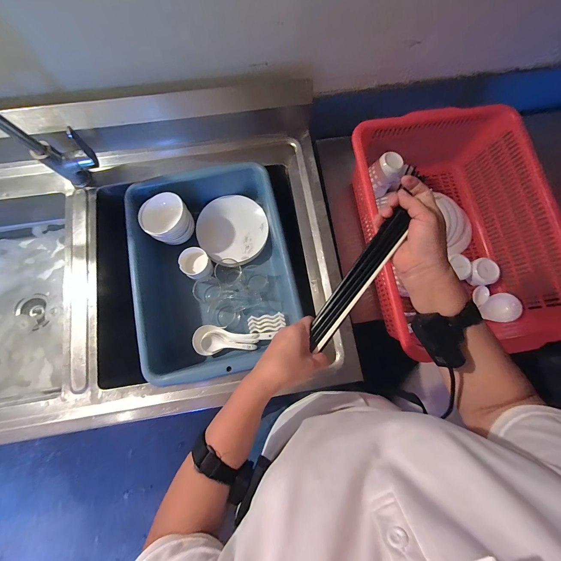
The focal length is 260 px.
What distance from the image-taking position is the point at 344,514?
195 mm

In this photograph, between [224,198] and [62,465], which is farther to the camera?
[62,465]

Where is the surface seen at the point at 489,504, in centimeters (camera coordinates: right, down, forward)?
(14.3, 15.3, 17.7)

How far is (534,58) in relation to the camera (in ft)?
2.543

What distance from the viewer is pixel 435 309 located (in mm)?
337

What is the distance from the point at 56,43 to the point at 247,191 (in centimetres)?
54.7

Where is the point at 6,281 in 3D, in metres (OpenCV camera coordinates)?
(-0.823, 0.002, 0.776)

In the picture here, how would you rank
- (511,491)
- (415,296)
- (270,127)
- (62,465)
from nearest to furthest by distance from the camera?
1. (511,491)
2. (415,296)
3. (270,127)
4. (62,465)

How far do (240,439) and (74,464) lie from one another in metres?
1.609

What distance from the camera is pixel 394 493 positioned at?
20.2 centimetres

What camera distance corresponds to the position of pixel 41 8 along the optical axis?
580 mm

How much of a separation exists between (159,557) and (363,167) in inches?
28.57

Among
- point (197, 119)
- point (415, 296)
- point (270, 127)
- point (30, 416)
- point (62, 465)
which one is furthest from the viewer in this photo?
point (62, 465)

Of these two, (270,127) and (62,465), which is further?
(62,465)

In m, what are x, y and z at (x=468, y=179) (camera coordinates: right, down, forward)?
(0.584, -0.313, 0.805)

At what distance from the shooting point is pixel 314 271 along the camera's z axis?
24.89 inches

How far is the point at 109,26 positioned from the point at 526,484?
112.4cm

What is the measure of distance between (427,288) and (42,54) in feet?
3.114

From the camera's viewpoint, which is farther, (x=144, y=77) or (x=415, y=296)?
(x=144, y=77)

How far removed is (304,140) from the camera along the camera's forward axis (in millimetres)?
707

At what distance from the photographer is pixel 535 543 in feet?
0.506

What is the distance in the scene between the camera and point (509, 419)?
0.955 ft

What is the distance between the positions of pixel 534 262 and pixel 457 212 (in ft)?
0.745
